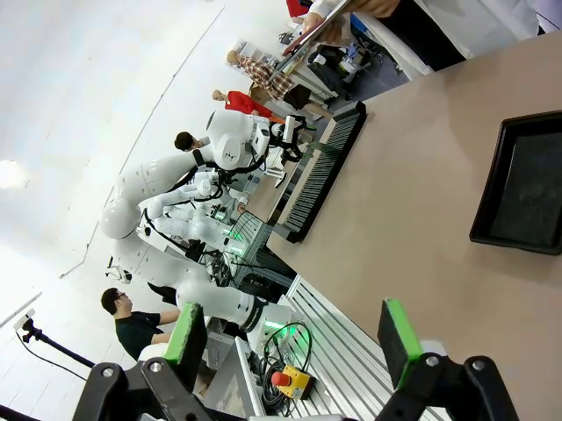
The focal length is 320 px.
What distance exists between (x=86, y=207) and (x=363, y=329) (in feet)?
17.91

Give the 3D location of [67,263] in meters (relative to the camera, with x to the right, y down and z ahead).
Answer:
(-3.499, 0.758, 4.302)

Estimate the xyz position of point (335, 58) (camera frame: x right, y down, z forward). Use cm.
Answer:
(64.7, -190.3, 343.2)

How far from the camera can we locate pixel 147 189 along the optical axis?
93.5cm

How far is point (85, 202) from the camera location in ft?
15.34

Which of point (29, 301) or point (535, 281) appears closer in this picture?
point (535, 281)

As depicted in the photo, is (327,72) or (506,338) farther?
(327,72)

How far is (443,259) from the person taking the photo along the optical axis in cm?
41.4

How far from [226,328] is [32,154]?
457.6 cm

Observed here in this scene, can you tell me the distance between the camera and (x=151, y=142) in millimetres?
4793

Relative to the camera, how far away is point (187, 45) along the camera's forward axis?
4.48 metres

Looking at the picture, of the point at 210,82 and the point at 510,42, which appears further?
the point at 210,82

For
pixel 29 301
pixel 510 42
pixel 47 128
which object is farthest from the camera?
pixel 47 128

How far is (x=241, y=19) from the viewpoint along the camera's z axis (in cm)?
457.0

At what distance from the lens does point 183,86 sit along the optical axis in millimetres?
4682

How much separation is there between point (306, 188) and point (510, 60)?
2.392ft

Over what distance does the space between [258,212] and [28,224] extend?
189.18 inches

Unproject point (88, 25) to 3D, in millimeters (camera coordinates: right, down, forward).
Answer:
(-3245, -3210, 3895)

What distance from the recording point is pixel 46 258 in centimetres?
398.7

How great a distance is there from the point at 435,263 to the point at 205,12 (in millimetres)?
5460

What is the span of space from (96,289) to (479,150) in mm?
5061

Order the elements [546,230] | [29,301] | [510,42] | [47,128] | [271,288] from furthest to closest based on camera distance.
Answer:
[47,128] > [29,301] > [271,288] > [510,42] > [546,230]

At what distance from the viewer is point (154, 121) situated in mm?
4714
